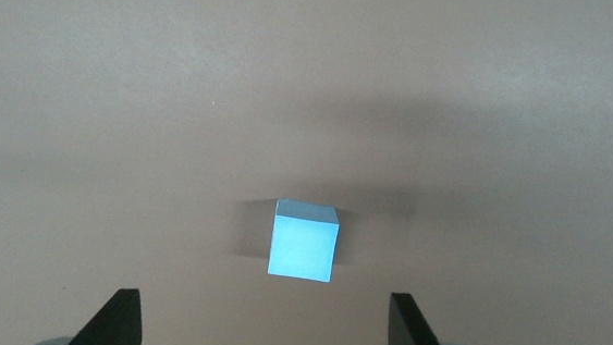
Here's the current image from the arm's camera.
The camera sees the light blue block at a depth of 40.2 centimeters.
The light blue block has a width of 6.2 centimeters.
